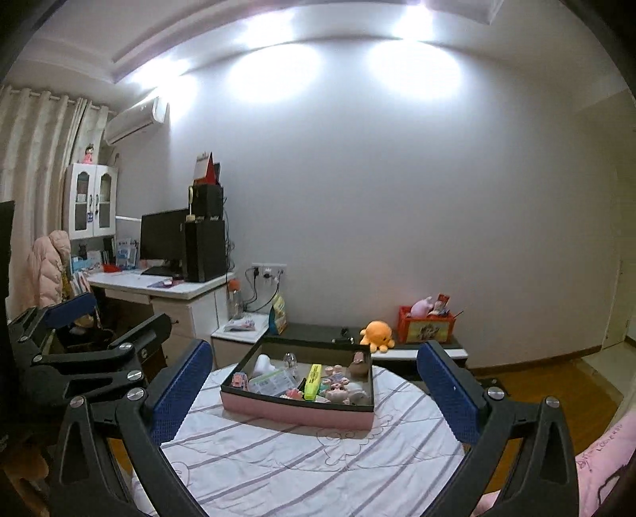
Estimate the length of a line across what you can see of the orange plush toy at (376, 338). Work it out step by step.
Actual size ≈ 15.8 cm
Edges: (376, 320), (377, 349)
Size in the image = √((377 − 376)² + (349 − 320)²) = 29 px
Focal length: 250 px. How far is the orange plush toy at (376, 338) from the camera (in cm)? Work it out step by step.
Distance from the camera = focal length × actual size / size in the image = 250 × 15.8 / 29 = 136.2 cm
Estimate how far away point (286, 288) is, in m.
1.60
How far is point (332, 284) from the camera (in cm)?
154.6
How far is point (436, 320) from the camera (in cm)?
125.7
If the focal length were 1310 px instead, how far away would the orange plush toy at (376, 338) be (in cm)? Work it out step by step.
Distance from the camera = focal length × actual size / size in the image = 1310 × 15.8 / 29 = 713.7 cm
